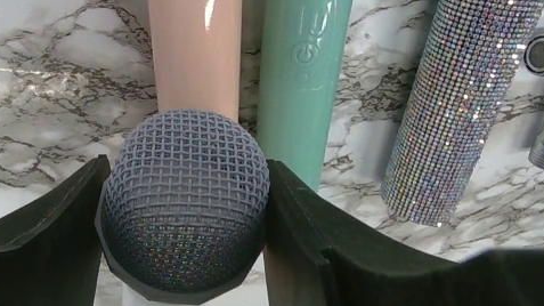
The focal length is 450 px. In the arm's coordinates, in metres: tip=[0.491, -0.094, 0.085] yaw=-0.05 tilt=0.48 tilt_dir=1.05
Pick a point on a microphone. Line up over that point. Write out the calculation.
Microphone: at (183, 188)
Going straight down, the gripper lands at: (189, 170)
Gap right in the picture ≈ -0.007 m
Gap up in the picture ≈ 0.014 m, after correcting for the viewing angle (in raw pixels, the point is below the landing spot)
Picture right, in the arm's axes = (cos(yaw), sin(yaw)) = (cos(-0.05), sin(-0.05)) = (0.999, -0.050)
Picture up, in the arm's axes = (-sin(yaw), cos(yaw)) = (0.050, 0.999)
Move = gap right * picture right + gap up * picture up = -0.007 * (0.999, -0.050) + 0.014 * (0.050, 0.999) = (-0.006, 0.014) m
Goal = tip + move = (0.491, -0.094) + (-0.006, 0.014) = (0.485, -0.080) m
Distance to move = sqrt((-0.006)^2 + 0.014^2) = 0.015 m
Lined up to begin with (within 0.02 m)? 0.015 < 0.02, so yes
